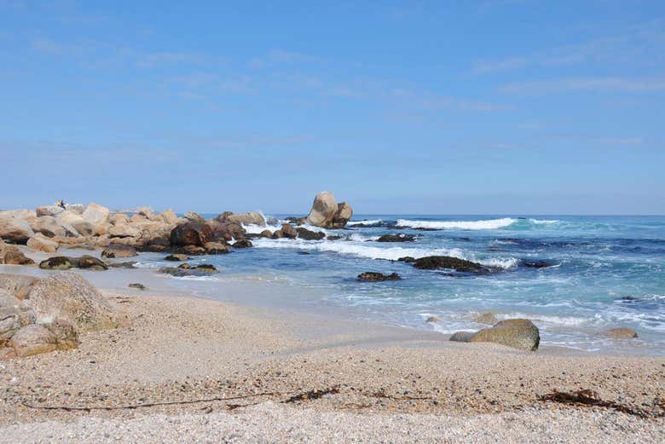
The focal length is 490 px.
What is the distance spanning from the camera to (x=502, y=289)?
14320mm

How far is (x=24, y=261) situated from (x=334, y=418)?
15912mm

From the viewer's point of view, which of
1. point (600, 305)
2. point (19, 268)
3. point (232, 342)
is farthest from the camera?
point (19, 268)

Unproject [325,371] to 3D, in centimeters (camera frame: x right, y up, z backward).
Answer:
(-9, -177, -584)

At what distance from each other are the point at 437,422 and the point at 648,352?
5.29 meters

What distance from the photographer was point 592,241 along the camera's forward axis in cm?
2978

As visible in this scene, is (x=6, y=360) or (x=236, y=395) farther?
(x=6, y=360)

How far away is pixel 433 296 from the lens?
13156 mm

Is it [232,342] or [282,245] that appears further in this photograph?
[282,245]

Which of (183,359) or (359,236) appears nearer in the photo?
(183,359)

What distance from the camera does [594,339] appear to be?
8578 millimetres

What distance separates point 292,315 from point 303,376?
4.62 metres

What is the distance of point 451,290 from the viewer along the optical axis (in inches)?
552

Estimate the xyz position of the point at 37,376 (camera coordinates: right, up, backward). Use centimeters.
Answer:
(-327, -171, -546)

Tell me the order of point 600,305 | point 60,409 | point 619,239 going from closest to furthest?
point 60,409, point 600,305, point 619,239

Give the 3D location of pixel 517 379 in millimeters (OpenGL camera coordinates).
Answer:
(2121, -1804, -5625)

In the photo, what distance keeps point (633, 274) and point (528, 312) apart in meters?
8.21

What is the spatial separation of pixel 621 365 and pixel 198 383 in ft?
17.3

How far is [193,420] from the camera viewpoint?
4242 millimetres

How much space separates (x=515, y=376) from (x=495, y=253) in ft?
62.2

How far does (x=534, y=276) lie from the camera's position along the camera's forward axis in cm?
1697

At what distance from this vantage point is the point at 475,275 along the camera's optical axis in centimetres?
1741

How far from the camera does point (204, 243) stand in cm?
2623
